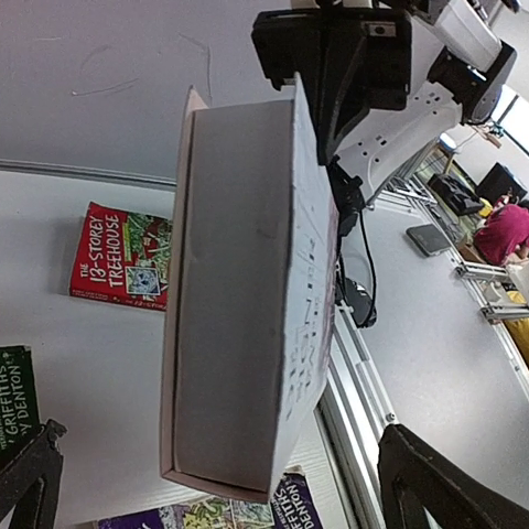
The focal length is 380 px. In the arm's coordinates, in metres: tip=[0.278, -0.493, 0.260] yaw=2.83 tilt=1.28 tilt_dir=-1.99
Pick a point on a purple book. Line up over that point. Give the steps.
Purple book: pixel (290, 511)
Where the gripper would land: (180, 484)
Gap right in the picture ~ 0.150 m
Gap up in the picture ~ 0.020 m (measured parallel to the ground, though from here the point appears below the landing spot)
Picture right, in the arm's axes = (cos(yaw), sin(yaw)) = (cos(2.83), sin(2.83)) = (-0.952, 0.307)
Picture up, in the arm's axes = (-sin(yaw), cos(yaw)) = (-0.307, -0.952)
Move = gap right * picture right + gap up * picture up = 0.150 * (-0.952, 0.307) + 0.020 * (-0.307, -0.952) = (-0.149, 0.027) m
Target = tip + move = (0.278, -0.493) + (-0.149, 0.027) = (0.129, -0.466) m
Distance to move = sqrt((-0.149)**2 + 0.027**2) = 0.151 m
Lined up to begin with (within 0.02 m)? 0.151 >= 0.02, so no
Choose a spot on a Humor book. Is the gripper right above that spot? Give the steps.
Humor book: pixel (123, 256)
Where the gripper would land: (180, 484)
Gap right in the picture ~ -0.044 m
Gap up in the picture ~ 0.287 m
Picture right, in the arm's axes = (cos(yaw), sin(yaw)) = (cos(2.83), sin(2.83)) = (-0.952, 0.307)
Picture up, in the arm's axes = (-sin(yaw), cos(yaw)) = (-0.307, -0.952)
Move = gap right * picture right + gap up * picture up = -0.044 * (-0.952, 0.307) + 0.287 * (-0.307, -0.952) = (-0.046, -0.287) m
Target = tip + move = (0.278, -0.493) + (-0.046, -0.287) = (0.232, -0.780) m
Distance to move = sqrt((-0.046)**2 + (-0.287)**2) = 0.291 m
Lined up (within 0.02 m)? 0.291 >= 0.02, so no
